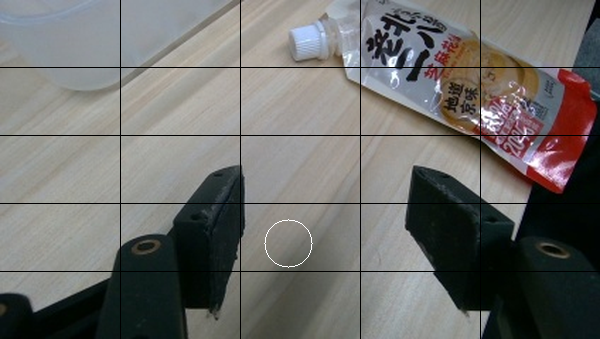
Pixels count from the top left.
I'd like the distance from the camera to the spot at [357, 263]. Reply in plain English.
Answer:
The depth at the spot at [357, 263] is 13.8 cm.
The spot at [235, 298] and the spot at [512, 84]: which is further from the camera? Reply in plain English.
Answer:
Checking the spot at [235, 298] against the spot at [512, 84], the farther from the camera turns out to be the spot at [512, 84].
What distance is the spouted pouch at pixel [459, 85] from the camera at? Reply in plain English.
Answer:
In this image, the depth of the spouted pouch at pixel [459, 85] is roughly 16.7 cm.
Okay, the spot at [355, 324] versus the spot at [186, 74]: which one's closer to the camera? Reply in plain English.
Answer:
Of the spot at [355, 324] and the spot at [186, 74], the shallower in depth is the spot at [355, 324].
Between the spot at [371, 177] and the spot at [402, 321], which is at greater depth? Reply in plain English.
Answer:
In terms of distance to the camera, between the spot at [371, 177] and the spot at [402, 321] the larger belongs to the spot at [371, 177].
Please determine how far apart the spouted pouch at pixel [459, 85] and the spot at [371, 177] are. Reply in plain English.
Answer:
The distance from the spouted pouch at pixel [459, 85] to the spot at [371, 177] is 7.2 cm.
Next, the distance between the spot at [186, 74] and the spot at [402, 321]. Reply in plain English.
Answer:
Going straight from the spot at [186, 74] to the spot at [402, 321] covers 16.3 cm.
